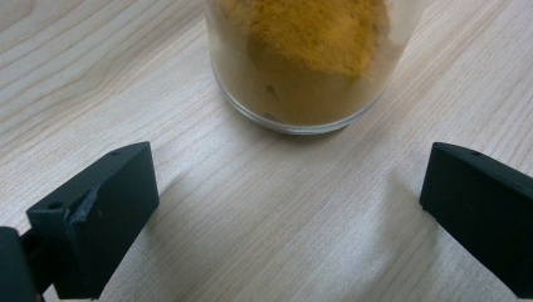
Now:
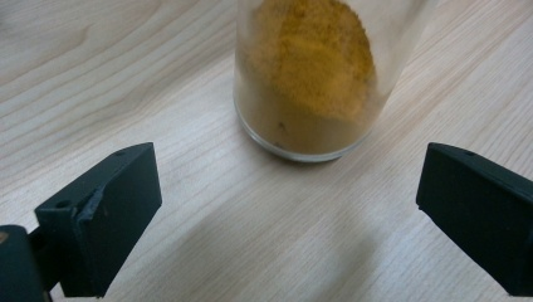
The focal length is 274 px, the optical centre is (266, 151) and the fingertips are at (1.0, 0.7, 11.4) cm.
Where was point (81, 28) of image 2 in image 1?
out of view
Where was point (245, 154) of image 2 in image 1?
[232, 130]
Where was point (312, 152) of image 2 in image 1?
[312, 123]
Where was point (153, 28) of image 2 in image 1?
out of view
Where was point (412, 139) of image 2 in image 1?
[433, 98]
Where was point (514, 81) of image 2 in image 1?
out of view
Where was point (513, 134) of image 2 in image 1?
out of view
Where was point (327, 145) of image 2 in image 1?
[330, 111]
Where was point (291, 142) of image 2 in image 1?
[284, 111]
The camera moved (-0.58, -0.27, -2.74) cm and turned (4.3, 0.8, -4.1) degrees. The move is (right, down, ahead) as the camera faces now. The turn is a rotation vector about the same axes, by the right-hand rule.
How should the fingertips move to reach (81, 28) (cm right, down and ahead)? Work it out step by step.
In image 1: out of view, so can't triangulate
Depth ≈ 20.3 cm
Right of the camera ≈ -13.9 cm
Down from the camera ≈ -9.2 cm
Offset = (right, down, depth) − fingertips = (-13.9, -9.2, 20.3) − (1.0, 0.7, 11.4) = (-14.9, -9.9, 8.9) cm
Between the fingers? no
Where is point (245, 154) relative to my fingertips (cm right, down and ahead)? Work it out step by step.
In image 1: (232, 130)
Lens distortion: small
Corrected for the turn = (232, 130) rotated by (-4.3, -0.8, 4.1) degrees = (229, 148)
Parallax in x = 229 − 245 = -16 px
Pixels from centre = 229 − 266 = -37 px
Depth = (focal length × move right − pixels from centre × move ahead) / parallax = (274 × (-0.58) − (-37) × (-2.74)) / (-16) = (-158.92 − 101.38) / (-16) = -260.3 / (-16) = 16.3 cm
Right of the camera = (x − centre x) × depth / focal length = (245 − 266) × 16.3 / 274 = -1.2 cm
Down from the camera = (y − centre y) × depth / focal length = (154 − 151) × 16.3 / 274 = 0.2 cm
Offset = (right, down, depth) − fingertips = (-1.2, 0.2, 16.3) − (1.0, 0.7, 11.4) = (-2.2, -0.5, 4.9) cm
Between the fingers? no
